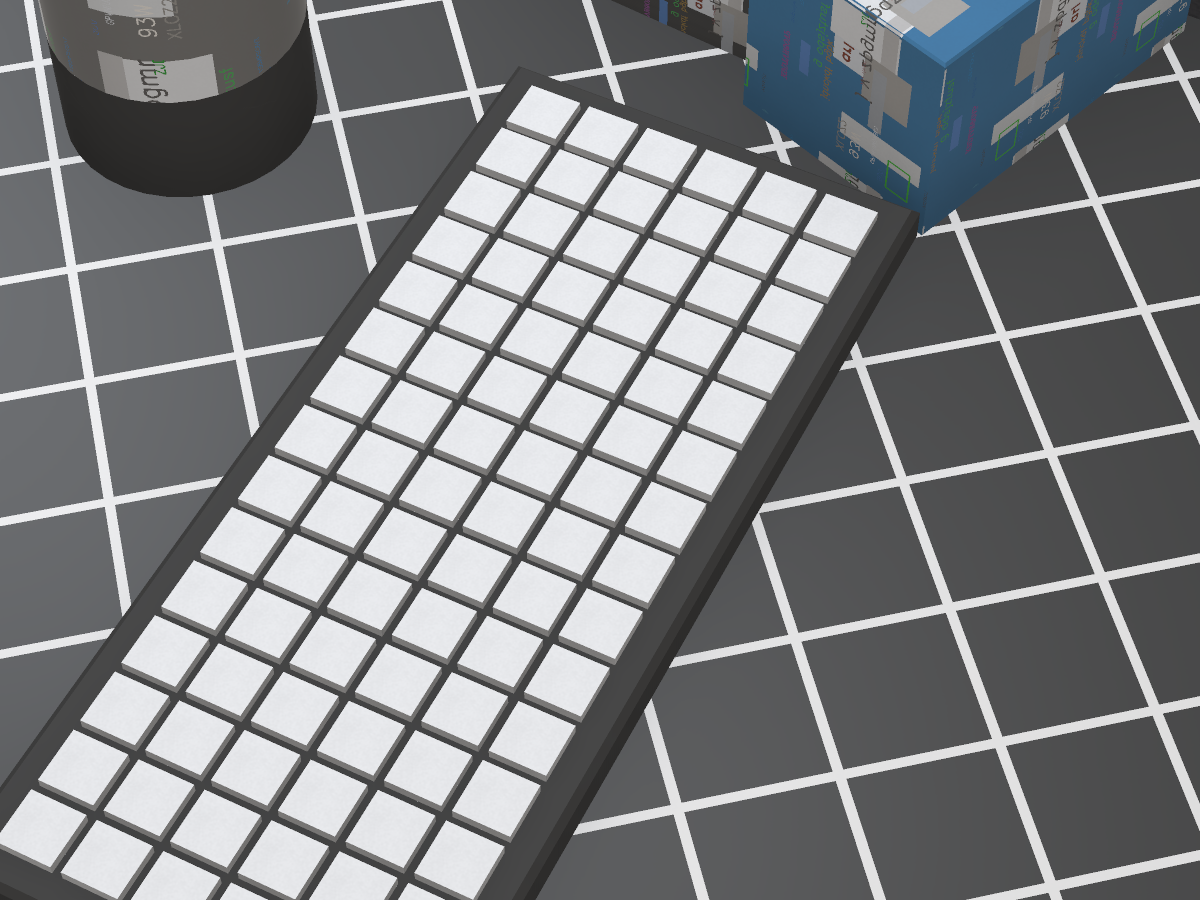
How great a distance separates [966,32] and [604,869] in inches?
9.86

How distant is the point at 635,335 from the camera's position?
780 mm

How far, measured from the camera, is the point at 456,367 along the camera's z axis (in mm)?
774

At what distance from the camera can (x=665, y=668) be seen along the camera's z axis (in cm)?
73.1

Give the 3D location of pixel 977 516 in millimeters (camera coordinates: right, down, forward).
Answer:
(102, 18, 765)

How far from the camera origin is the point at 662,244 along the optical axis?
800 millimetres

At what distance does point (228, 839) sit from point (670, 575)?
134 mm

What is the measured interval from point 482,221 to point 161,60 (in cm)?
10.0

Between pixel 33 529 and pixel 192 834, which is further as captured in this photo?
pixel 33 529

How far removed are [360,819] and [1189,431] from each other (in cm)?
25.7

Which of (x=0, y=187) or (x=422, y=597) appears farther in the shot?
(x=0, y=187)

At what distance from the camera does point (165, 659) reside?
71.7 cm

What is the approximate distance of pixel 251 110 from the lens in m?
0.815

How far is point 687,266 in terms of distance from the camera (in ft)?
2.609

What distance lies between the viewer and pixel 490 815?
0.691 meters

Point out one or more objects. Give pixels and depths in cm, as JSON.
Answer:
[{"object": "keyboard", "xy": [463, 527], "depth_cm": 74.3}]

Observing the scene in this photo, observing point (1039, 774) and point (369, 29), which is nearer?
point (1039, 774)

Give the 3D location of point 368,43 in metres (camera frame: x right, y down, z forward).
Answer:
(-0.071, -0.125, 0.871)
